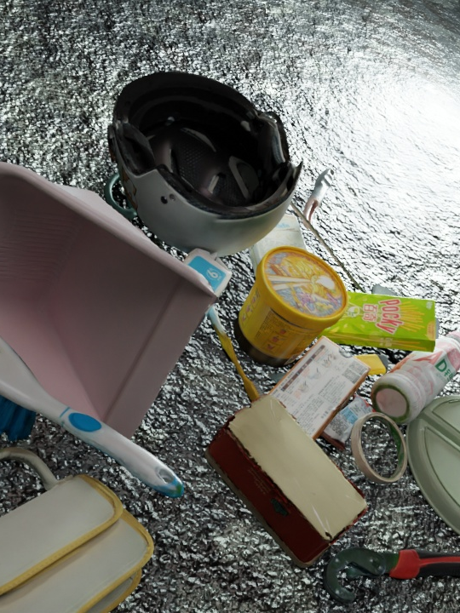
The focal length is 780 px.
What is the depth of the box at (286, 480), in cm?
83.0
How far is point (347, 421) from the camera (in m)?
0.944
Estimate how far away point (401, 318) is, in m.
1.129
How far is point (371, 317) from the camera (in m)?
1.045
